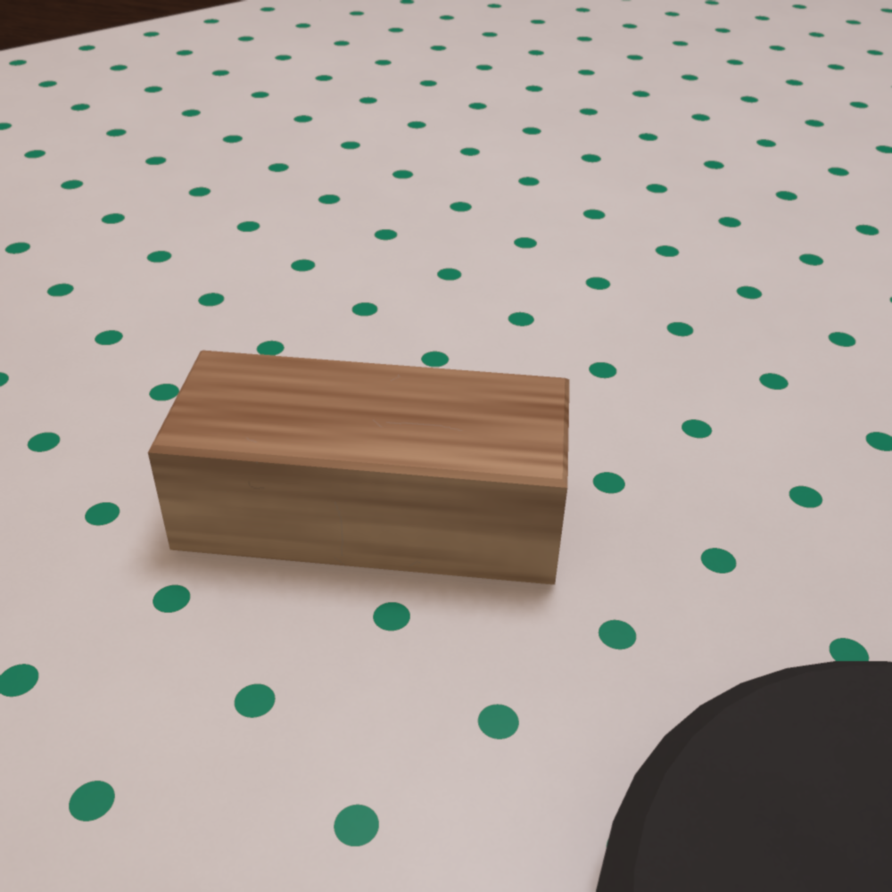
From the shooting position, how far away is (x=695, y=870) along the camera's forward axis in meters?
0.16

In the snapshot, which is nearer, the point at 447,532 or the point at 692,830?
the point at 692,830

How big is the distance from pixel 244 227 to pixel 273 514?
167 millimetres

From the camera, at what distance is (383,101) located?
1.471ft

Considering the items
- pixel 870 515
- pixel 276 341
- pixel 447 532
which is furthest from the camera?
pixel 276 341

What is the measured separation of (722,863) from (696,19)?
501 mm

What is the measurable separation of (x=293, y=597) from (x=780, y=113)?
34.2 cm

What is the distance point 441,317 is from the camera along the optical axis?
31.2 cm

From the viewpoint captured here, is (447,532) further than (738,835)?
Yes

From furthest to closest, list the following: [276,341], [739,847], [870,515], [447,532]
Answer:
1. [276,341]
2. [870,515]
3. [447,532]
4. [739,847]

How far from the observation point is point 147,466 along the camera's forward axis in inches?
10.08

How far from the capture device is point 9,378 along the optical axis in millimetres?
284

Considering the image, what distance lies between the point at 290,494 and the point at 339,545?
18 mm

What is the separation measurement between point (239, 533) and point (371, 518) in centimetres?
3.2

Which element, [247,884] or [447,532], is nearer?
[247,884]

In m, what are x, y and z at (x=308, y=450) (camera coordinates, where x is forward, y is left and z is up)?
(0.212, 0.029, -0.001)

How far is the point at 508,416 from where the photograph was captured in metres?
0.22

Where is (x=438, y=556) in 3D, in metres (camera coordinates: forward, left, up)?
(0.224, 0.002, -0.025)

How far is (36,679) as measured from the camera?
20.5cm

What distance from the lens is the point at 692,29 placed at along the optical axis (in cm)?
53.3

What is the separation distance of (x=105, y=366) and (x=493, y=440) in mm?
133

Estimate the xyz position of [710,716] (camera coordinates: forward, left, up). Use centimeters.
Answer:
(18.1, -4.8, -4.9)

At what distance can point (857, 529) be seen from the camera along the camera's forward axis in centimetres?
24.3
